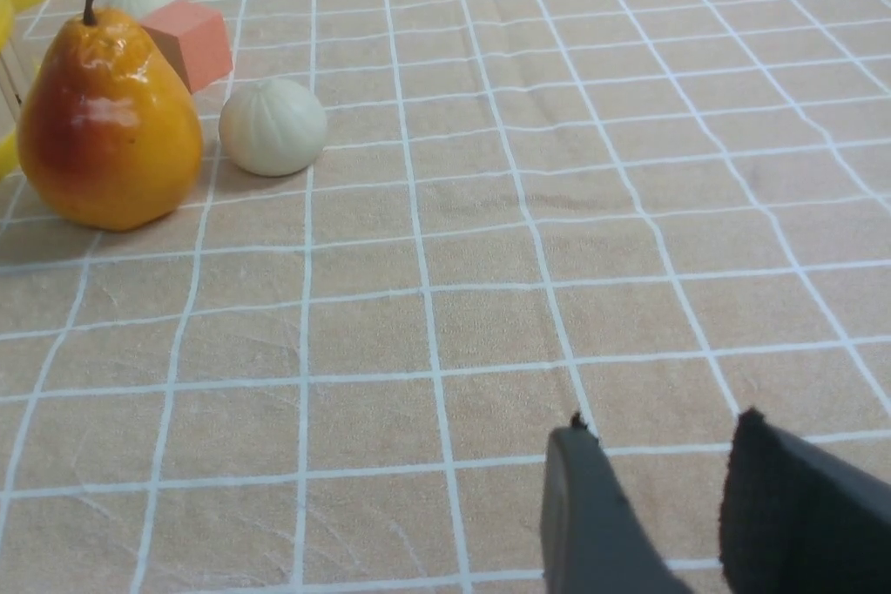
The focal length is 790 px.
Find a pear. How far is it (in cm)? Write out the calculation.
Location: (107, 124)
Edge pixels: (57, 213), (162, 54)
Size in pixels = sqrt((162 - 57)^2 + (213 - 54)^2) = 191 px
Real size ≈ 8.0 cm
Depth = focal length * real size / size in pixels = 790 * 8.0 / 191 = 33.1 cm
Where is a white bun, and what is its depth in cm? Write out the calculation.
Location: (273, 126)
Edge pixels: (219, 127), (327, 127)
Size in pixels = 327 - 219 = 108 px
Real size ≈ 5.1 cm
Depth = focal length * real size / size in pixels = 790 * 5.1 / 108 = 37.3 cm
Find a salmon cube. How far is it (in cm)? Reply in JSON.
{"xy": [189, 40], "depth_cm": 41.9}
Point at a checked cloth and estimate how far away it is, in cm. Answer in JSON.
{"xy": [473, 229], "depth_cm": 33.2}
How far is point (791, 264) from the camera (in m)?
0.297
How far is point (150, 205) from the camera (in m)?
0.338
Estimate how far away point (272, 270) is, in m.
0.325
